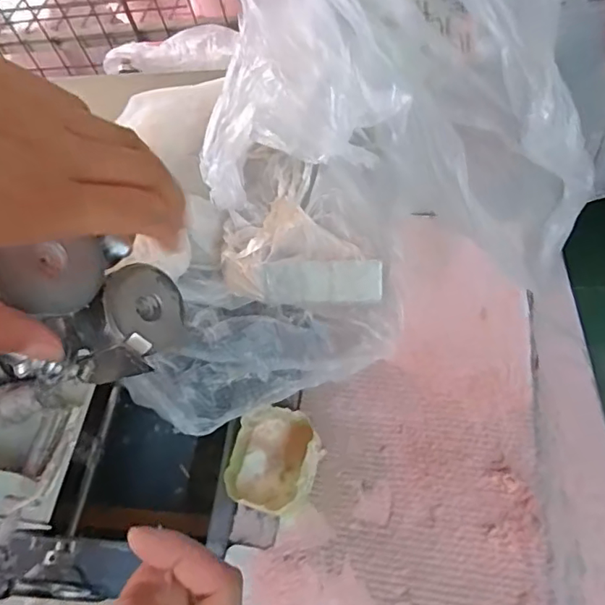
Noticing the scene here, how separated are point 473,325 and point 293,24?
37.8cm

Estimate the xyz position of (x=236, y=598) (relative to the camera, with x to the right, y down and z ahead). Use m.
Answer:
(-0.027, 0.122, 0.217)

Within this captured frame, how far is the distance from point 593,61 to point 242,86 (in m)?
0.338

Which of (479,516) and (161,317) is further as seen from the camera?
(479,516)

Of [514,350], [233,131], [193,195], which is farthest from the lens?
[514,350]

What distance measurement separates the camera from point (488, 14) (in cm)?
35.3

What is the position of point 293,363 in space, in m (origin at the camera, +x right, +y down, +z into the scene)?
(-0.008, 0.060, 0.502)

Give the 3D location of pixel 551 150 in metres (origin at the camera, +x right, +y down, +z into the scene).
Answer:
(0.196, -0.119, 0.385)

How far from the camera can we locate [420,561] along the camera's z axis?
481 millimetres

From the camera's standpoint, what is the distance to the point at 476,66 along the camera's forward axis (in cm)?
46.0

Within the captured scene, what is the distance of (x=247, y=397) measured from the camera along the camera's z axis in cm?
50.5

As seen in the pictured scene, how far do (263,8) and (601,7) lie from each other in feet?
0.954

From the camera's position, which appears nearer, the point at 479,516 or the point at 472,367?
the point at 479,516

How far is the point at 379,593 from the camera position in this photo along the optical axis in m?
0.474

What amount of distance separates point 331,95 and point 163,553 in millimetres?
275

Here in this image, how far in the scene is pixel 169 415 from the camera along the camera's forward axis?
519mm

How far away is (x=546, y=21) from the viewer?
349 millimetres

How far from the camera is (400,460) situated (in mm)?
527

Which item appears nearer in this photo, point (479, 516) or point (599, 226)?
point (479, 516)

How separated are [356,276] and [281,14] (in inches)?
7.41

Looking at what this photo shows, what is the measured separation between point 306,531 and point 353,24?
450mm

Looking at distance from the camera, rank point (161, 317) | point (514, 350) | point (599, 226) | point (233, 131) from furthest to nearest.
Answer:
point (599, 226)
point (514, 350)
point (233, 131)
point (161, 317)

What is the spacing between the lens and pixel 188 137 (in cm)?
44.3
